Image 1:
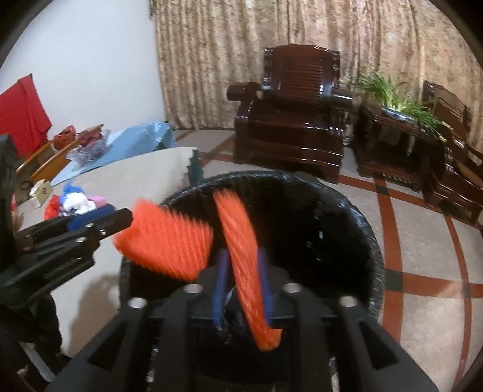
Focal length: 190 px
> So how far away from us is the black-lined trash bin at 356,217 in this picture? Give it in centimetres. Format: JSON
{"result_cm": 22.7}
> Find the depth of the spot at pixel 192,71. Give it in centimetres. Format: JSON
{"result_cm": 181.1}
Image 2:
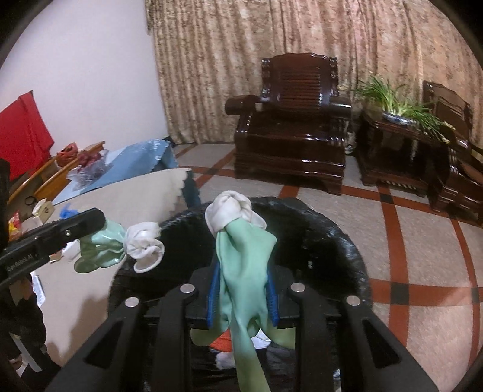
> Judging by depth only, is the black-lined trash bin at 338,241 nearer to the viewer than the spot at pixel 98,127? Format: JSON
{"result": true}
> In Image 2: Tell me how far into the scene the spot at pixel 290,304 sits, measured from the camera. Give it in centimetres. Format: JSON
{"result_cm": 7.1}
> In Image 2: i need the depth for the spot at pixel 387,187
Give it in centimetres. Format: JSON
{"result_cm": 111.1}
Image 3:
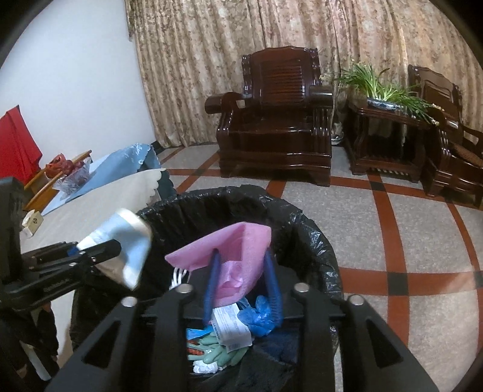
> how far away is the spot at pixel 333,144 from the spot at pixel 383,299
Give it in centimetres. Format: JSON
{"result_cm": 149.1}
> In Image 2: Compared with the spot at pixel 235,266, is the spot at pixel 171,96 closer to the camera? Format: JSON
{"result": false}
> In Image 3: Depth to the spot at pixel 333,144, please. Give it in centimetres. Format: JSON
{"result_cm": 157.7}
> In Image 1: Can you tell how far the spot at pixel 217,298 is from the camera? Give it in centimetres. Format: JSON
{"result_cm": 7.4}
